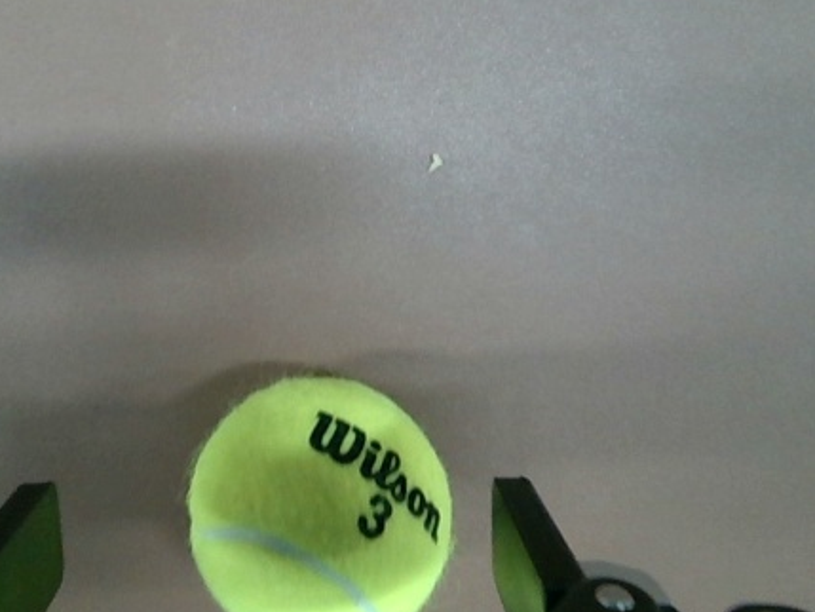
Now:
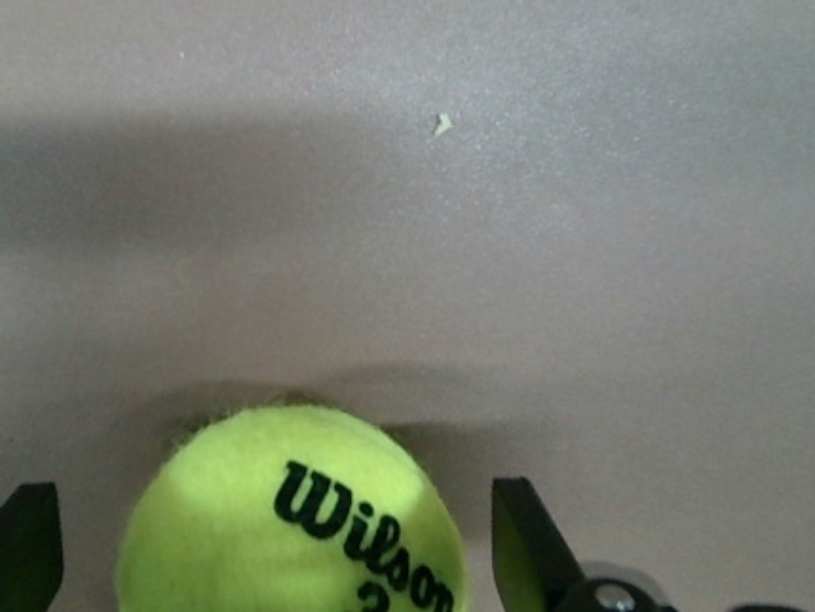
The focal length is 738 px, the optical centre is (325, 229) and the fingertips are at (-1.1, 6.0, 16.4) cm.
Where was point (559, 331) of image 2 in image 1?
[528, 324]
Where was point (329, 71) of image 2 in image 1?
[347, 121]
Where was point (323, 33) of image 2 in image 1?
[343, 92]
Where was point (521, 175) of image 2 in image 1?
[496, 202]
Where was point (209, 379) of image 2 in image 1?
[253, 357]
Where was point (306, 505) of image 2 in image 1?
[332, 441]
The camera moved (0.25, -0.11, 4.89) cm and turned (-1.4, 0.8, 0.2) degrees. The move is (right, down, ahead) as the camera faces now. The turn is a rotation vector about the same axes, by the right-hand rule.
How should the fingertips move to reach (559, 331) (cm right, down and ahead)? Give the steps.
Same point in image 1: (528, 324)
Lens distortion: small
With the camera's turn undone = (528, 324) rotated by (1.4, -0.8, -0.2) degrees = (517, 305)
Parallax in x = 517 - 559 = -42 px
Pixels from centre = 517 - 325 = 192 px
Depth = (focal length * move right - pixels from centre * move ahead) / parallax = (738 * 0.25 - 192 * 4.89) / (-42) = (184.5 - 938.88) / (-42) = -754.38 / (-42) = 18.0 cm
Right of the camera = (x - centre x) * depth / focal length = (559 - 325) * 18.0 / 738 = 5.7 cm
Down from the camera = (y - centre y) * depth / focal length = (331 - 229) * 18.0 / 738 = 2.5 cm
From the fingertips = (right, down, depth) - fingertips = (5.7, 2.5, 18.0) - (-1.1, 6.0, 16.4) = (6.8, -3.5, 1.6) cm
Between the fingers? no
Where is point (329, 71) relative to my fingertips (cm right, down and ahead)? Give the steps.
Same point in image 1: (347, 121)
Lens distortion: small
With the camera's turn undone = (347, 121) rotated by (1.4, -0.8, -0.2) degrees = (336, 102)
Parallax in y = 102 - 71 = 31 px
Pixels from centre = 102 - 229 = -127 px
Depth = (focal length * move down - pixels from centre * move ahead) / parallax = (738 * (-0.11) - (-127) * 4.89) / 31 = (-81.18 - (-621.03)) / 31 = 539.85 / 31 = 17.4 cm
Right of the camera = (x - centre x) * depth / focal length = (329 - 325) * 17.4 / 738 = 0.1 cm
Down from the camera = (y - centre y) * depth / focal length = (71 - 229) * 17.4 / 738 = -3.7 cm
From the fingertips = (right, down, depth) - fingertips = (0.1, -3.7, 17.4) - (-1.1, 6.0, 16.4) = (1.2, -9.7, 1.0) cm
Between the fingers? no
